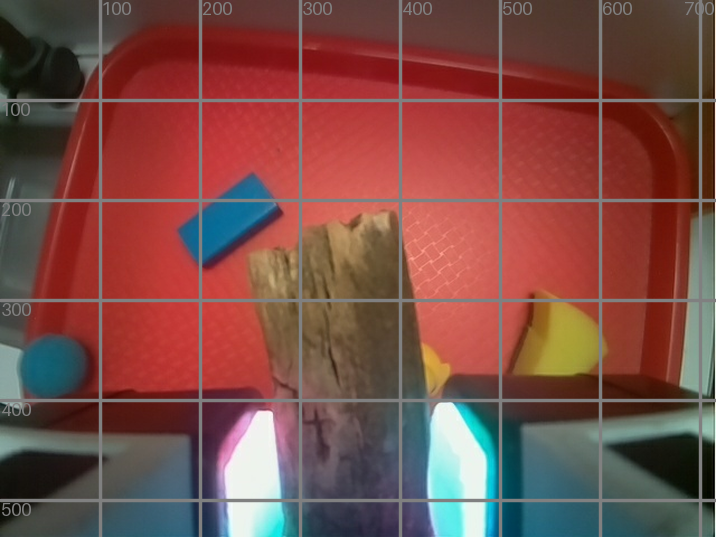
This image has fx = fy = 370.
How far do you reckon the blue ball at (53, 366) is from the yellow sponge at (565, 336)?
~30.3 centimeters
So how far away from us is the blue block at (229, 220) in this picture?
~22.9 centimeters
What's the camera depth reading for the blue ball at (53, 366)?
~22.2 centimeters
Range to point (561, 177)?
~23.0 centimeters
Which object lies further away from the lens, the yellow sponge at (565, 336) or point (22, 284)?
point (22, 284)
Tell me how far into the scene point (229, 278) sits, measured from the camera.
~23.5 centimeters
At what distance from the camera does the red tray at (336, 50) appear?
~23.6 centimeters
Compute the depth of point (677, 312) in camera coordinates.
~20.0 centimeters
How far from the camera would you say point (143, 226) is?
~24.1 centimeters
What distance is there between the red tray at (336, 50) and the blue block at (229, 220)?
~13.1 centimeters
